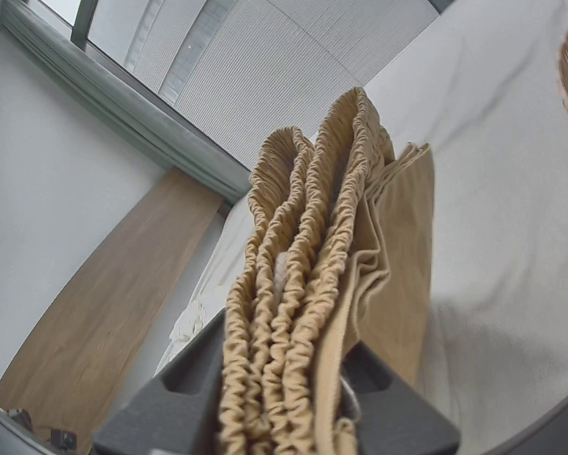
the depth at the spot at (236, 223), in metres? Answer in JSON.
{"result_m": 1.207}
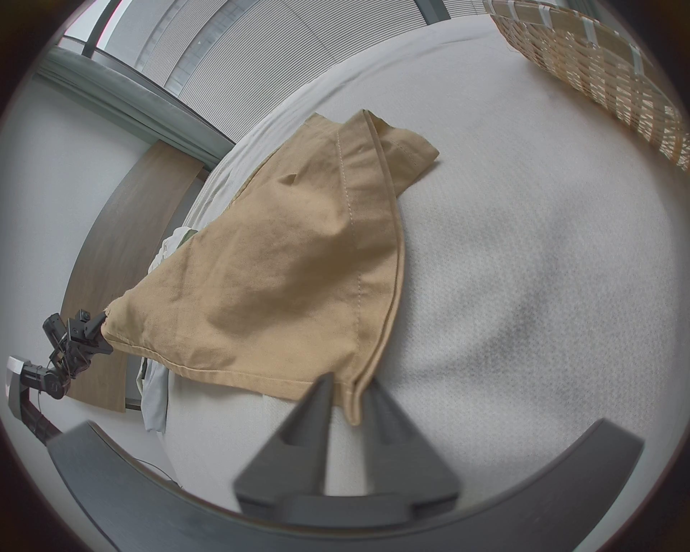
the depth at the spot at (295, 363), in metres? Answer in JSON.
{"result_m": 0.094}
